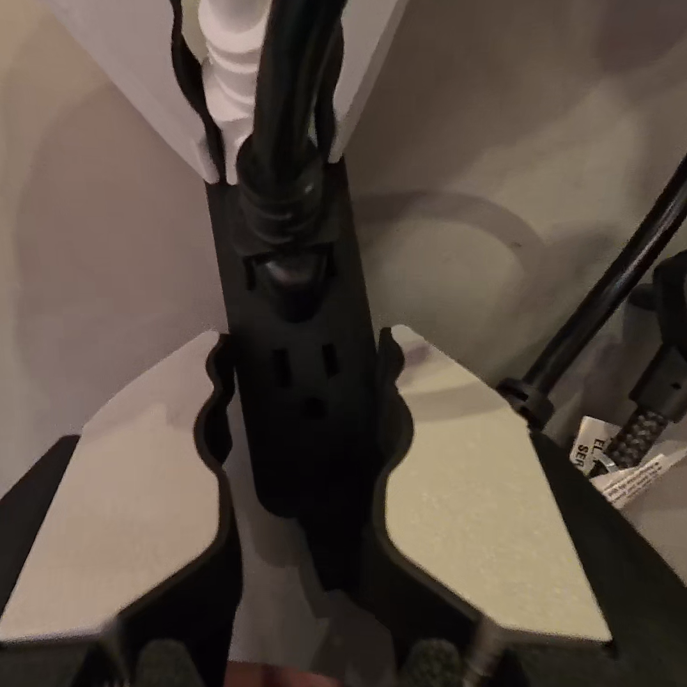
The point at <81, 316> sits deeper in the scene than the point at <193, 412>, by 5.8 cm.
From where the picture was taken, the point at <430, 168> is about 17.3 cm away.
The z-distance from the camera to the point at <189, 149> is 11.8 cm.
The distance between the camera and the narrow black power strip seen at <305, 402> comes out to 13.4 cm.
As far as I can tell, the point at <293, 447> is 13.4 cm from the camera.
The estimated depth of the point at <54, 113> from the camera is 15.7 cm.
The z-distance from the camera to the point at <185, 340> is 15.6 cm.
